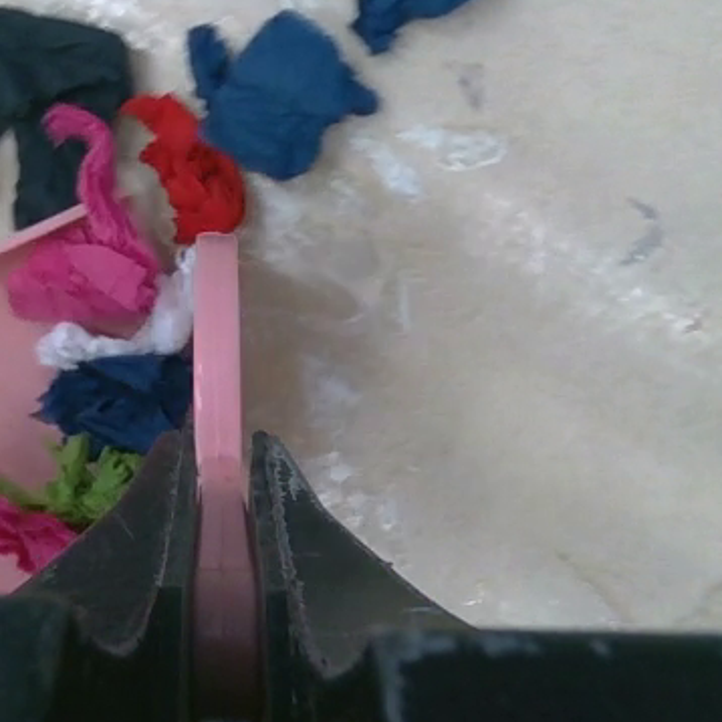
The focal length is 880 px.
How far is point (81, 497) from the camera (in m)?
0.303
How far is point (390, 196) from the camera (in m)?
0.280
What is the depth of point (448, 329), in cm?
28.2
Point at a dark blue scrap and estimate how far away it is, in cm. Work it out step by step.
Position in the image: (279, 91)
Opposite edges: (205, 139), (323, 35)
Span in pixels = √((323 - 205)² + (139 - 35)²) = 157 px
Physical span ≈ 4.8 cm
Depth = focal length × physical span / span in pixels = 880 × 4.8 / 157 = 26.9 cm
